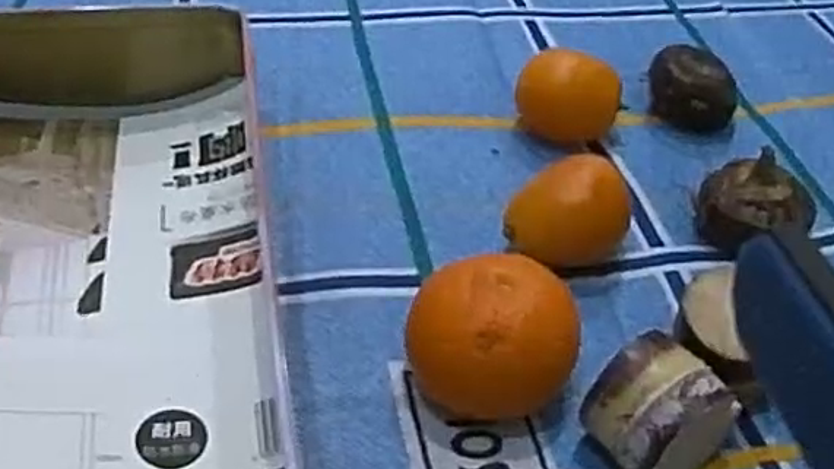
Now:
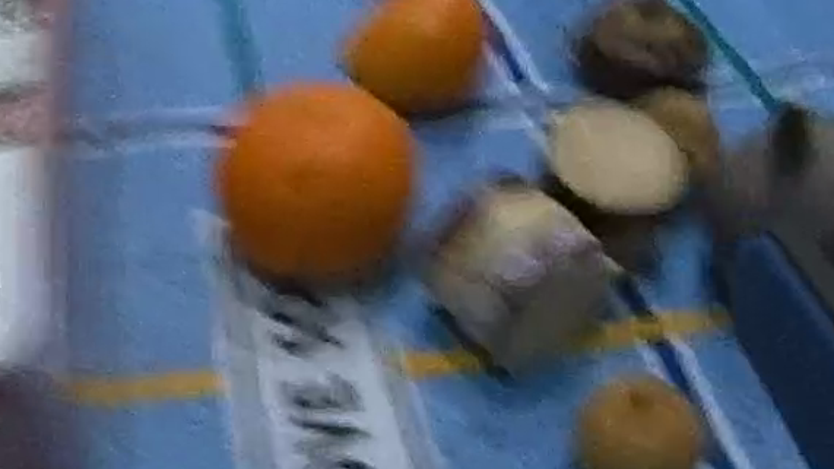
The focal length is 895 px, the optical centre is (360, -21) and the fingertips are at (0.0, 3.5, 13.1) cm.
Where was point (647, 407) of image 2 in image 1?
out of view
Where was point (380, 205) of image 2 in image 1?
[550, 359]
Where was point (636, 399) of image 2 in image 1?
out of view
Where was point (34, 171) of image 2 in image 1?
[237, 321]
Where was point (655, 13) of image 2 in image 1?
[768, 175]
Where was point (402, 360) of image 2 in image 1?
out of view
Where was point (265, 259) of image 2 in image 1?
[451, 403]
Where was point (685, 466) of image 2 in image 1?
out of view
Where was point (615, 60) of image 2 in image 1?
[734, 220]
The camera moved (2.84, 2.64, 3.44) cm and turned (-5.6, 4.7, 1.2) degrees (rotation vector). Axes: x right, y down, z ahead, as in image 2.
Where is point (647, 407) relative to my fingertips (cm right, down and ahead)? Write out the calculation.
Match in image 1: out of view, so can't triangulate
Estimated depth ≈ 14.8 cm
Right of the camera ≈ 5.4 cm
Down from the camera ≈ 8.0 cm
From the fingertips = (right, down, depth) − fingertips = (5.4, 8.0, 14.8) − (0.0, 3.5, 13.1) = (5.4, 4.5, 1.7) cm
Between the fingers? no
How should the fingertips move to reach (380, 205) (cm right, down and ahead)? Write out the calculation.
Match in image 1: (550, 359)
Lens distortion: too large to triangulate
Estimated depth ≈ 18.6 cm
Right of the camera = (x − centre x) × depth / focal length = (380 − 360) × 18.6 / 895 = 0.4 cm
Down from the camera = (y − centre y) × depth / focal length = (205 − (-21)) × 18.6 / 895 = 4.7 cm
From the fingertips = (right, down, depth) − fingertips = (0.4, 4.7, 18.6) − (0.0, 3.5, 13.1) = (0.4, 1.2, 5.5) cm
Between the fingers? no
